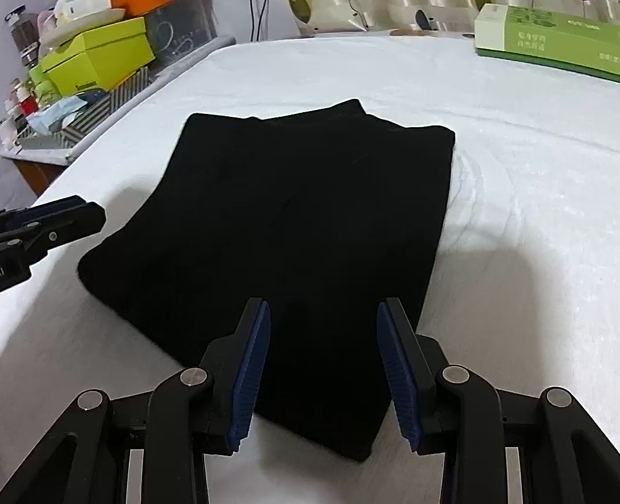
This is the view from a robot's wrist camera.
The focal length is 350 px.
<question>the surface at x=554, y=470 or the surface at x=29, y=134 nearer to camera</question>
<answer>The surface at x=554, y=470.</answer>
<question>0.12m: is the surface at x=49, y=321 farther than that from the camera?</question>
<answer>Yes.</answer>
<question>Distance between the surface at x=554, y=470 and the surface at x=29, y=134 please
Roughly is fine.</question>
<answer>0.96m.</answer>
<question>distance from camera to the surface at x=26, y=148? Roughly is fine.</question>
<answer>0.60m.</answer>
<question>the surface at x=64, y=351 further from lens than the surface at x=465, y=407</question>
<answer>Yes.</answer>
